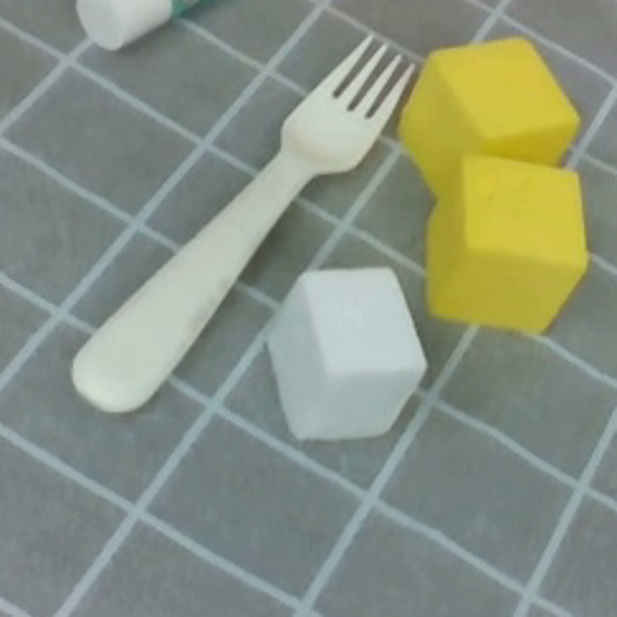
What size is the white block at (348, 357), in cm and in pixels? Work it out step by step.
Actual size ≈ 4.5 cm
Edges: (329, 271), (366, 436)
Apparent size = √((366 − 329)² + (436 − 271)²) = 169 px
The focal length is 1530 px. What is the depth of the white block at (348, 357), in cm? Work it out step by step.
Distance = focal length × actual size ÷ apparent size = 1530 × 4.5 ÷ 169 = 40.7 cm
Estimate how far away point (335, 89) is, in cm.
46.9
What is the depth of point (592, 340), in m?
0.448
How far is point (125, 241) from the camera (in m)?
0.422
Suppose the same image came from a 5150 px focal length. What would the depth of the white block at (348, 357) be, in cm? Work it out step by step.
Distance = focal length × actual size ÷ apparent size = 5150 × 4.5 ÷ 169 = 137.1 cm
